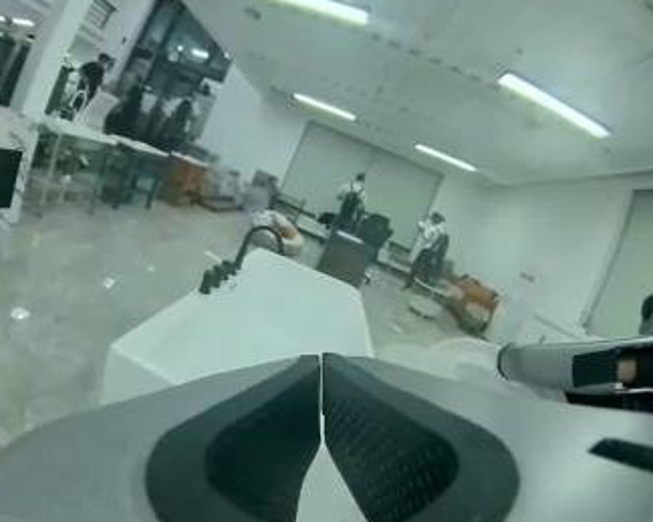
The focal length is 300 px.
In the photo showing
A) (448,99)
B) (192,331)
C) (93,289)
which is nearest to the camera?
(192,331)

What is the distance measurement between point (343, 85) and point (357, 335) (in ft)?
14.107

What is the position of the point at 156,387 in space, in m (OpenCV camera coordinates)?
(-0.383, 0.304, 0.638)

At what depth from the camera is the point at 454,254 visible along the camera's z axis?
5.584 m

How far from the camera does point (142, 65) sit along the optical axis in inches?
186.52

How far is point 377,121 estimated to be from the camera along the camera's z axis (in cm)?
499.0

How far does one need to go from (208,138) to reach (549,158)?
226.30 inches

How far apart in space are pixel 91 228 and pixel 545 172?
19.768 feet

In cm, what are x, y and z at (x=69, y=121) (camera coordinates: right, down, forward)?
(-247.3, -124.8, 217.2)

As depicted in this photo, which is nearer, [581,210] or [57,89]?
[57,89]

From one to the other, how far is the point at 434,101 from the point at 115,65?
631.6 cm

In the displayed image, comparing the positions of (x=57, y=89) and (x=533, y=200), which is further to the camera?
(x=533, y=200)

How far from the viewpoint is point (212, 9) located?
3063mm

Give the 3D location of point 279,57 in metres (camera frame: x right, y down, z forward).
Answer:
(-0.730, -3.182, 4.090)

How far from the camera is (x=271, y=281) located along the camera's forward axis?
1940 millimetres

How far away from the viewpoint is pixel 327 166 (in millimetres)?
5264

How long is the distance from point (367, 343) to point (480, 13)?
2570mm

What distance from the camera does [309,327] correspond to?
77.82 inches

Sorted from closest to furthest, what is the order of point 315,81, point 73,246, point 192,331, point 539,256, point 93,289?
point 192,331 → point 93,289 → point 73,246 → point 539,256 → point 315,81

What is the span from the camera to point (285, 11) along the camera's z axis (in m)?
2.753

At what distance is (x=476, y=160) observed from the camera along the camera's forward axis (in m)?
4.834

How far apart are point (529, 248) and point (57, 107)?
624.1 centimetres

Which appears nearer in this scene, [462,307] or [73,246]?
[73,246]
